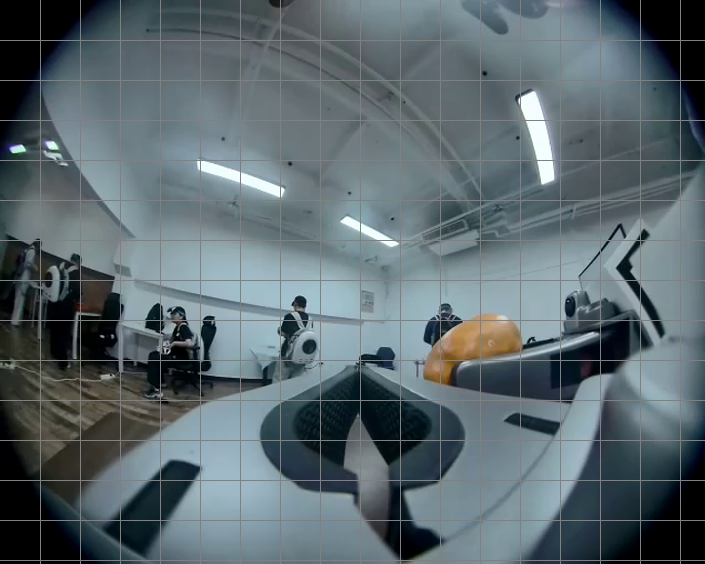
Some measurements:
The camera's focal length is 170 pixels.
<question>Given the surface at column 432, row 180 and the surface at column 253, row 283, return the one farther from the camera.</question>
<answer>The surface at column 253, row 283</answer>
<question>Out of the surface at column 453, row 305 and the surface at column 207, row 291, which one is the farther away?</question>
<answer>The surface at column 453, row 305</answer>
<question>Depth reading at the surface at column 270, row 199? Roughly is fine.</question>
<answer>10 feet</answer>
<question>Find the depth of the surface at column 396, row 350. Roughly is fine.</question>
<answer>15 feet</answer>
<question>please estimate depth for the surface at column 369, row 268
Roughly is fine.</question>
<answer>17 feet</answer>
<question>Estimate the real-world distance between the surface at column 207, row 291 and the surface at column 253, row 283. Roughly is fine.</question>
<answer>3 feet</answer>
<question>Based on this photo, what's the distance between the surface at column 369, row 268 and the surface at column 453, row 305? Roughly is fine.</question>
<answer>9 feet</answer>
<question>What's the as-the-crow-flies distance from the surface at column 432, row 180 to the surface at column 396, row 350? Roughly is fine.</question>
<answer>14 feet</answer>
